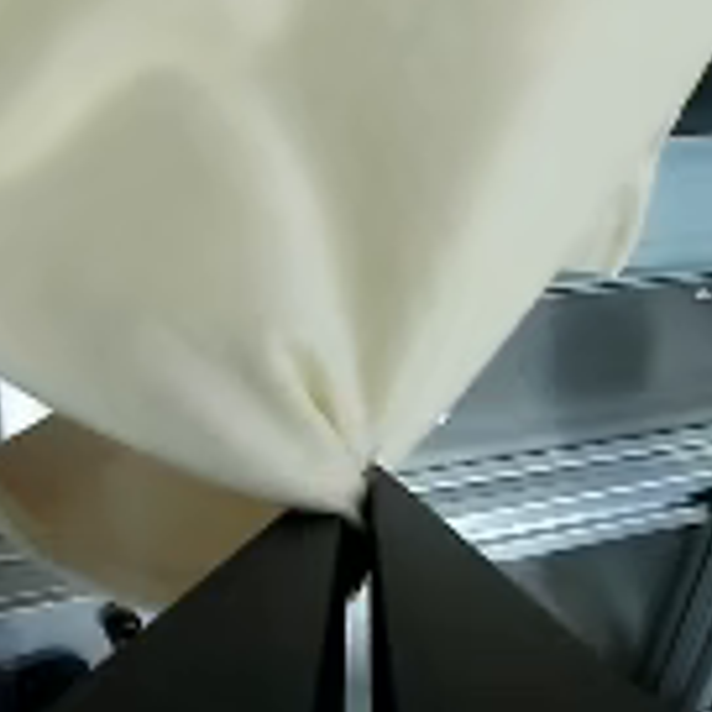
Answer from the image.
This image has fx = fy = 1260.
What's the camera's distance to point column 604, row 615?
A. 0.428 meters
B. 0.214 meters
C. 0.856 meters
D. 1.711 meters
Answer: A
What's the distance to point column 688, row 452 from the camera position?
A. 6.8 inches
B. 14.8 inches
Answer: B
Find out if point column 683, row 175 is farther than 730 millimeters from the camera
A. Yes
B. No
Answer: B
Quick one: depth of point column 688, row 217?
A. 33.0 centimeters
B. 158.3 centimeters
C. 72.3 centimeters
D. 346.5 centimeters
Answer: A
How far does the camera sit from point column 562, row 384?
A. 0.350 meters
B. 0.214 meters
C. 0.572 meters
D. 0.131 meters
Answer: A
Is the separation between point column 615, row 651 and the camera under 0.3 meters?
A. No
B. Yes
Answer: A
